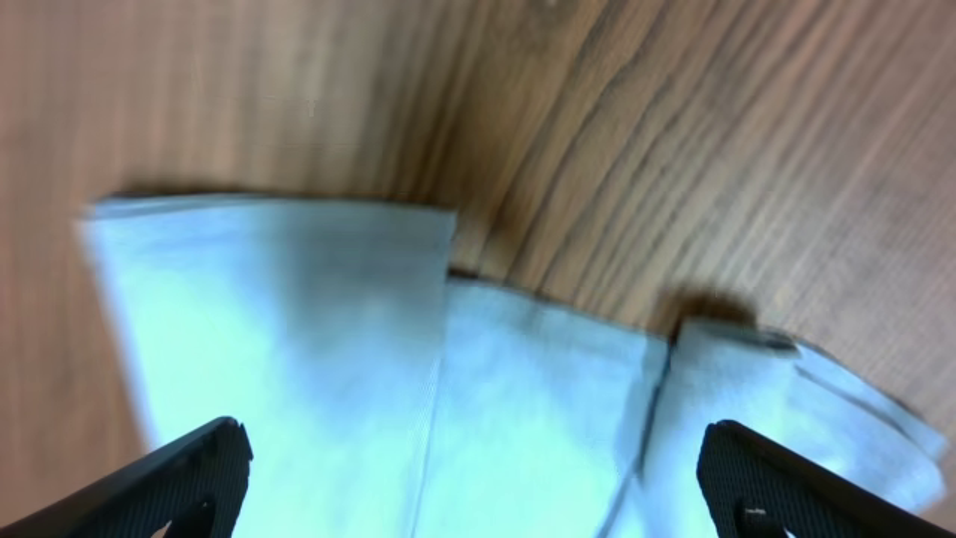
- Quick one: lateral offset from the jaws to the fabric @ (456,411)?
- I need to move sideways to line up with the fabric @ (456,411), and the move is 0.6 cm to the left.
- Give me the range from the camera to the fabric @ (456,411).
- The fabric @ (456,411) appears at a camera distance of 16.5 cm.
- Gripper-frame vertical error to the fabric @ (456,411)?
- For the arm to point straight at the fabric @ (456,411), its up/down shift in the tool frame is 4.2 cm down.
